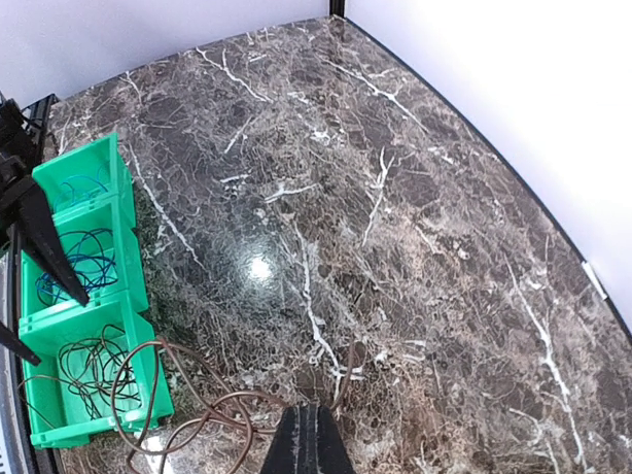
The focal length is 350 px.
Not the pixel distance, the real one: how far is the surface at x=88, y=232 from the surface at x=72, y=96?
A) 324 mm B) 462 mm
B

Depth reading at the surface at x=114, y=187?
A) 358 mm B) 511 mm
A

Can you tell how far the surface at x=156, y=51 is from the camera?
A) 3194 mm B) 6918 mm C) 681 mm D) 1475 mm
C

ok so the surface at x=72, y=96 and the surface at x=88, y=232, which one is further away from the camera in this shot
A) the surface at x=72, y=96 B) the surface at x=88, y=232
A

